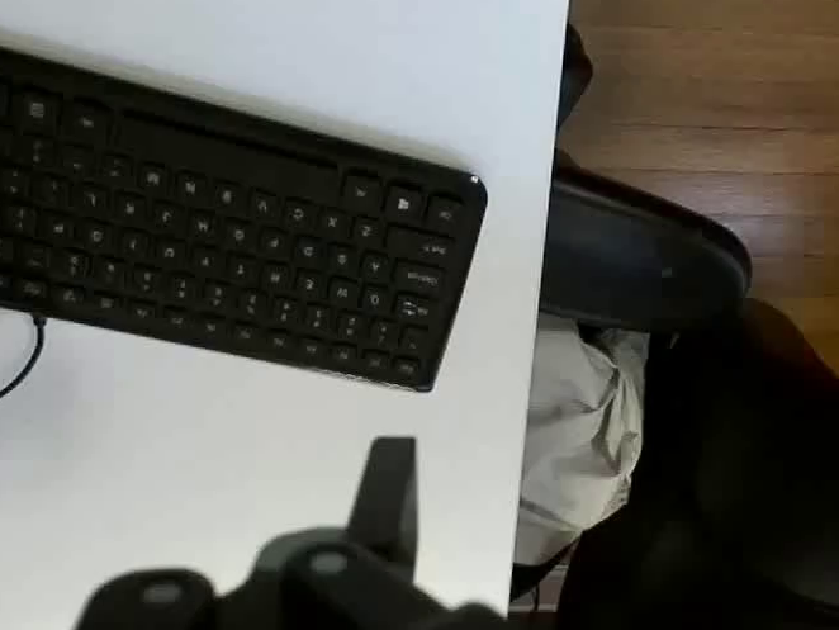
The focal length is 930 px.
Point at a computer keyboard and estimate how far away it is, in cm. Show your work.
Location: (175, 198)
Edges: (16, 311), (82, 69)
Span in pixels = sqrt((82 - 16)^2 + (311 - 69)^2) = 251 px
Real span ≈ 13.7 cm
Depth = focal length * real span / span in pixels = 930 * 13.7 / 251 = 50.8 cm
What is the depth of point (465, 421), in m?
0.605
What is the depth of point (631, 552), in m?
0.938
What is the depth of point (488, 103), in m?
0.505
